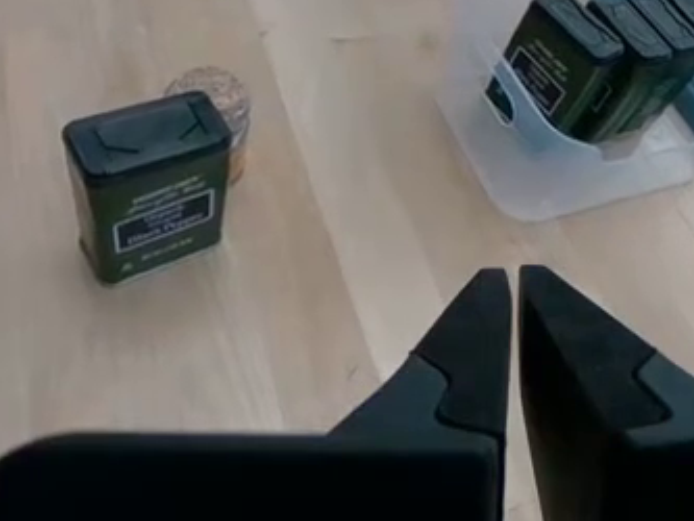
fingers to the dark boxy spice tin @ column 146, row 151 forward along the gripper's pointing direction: 15 cm
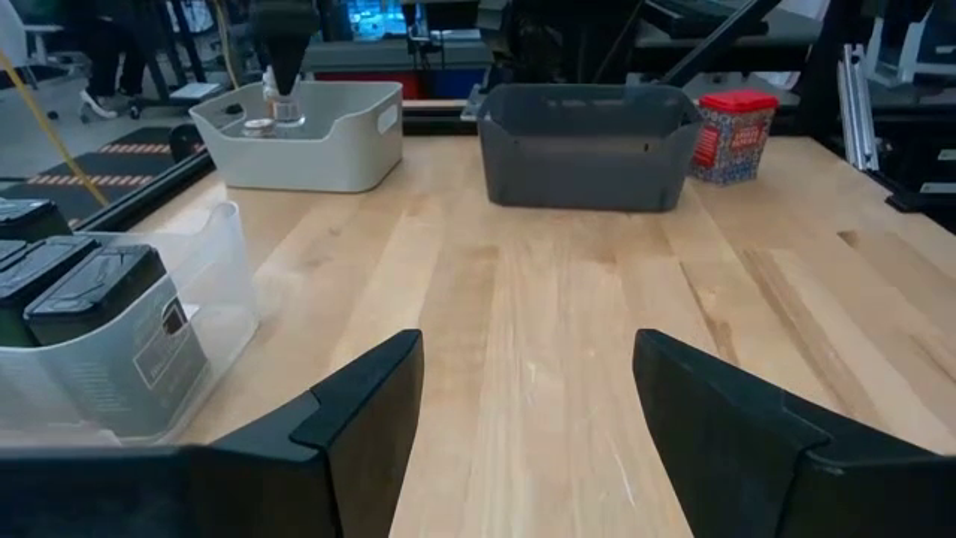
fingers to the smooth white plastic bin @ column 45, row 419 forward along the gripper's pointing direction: 9 cm
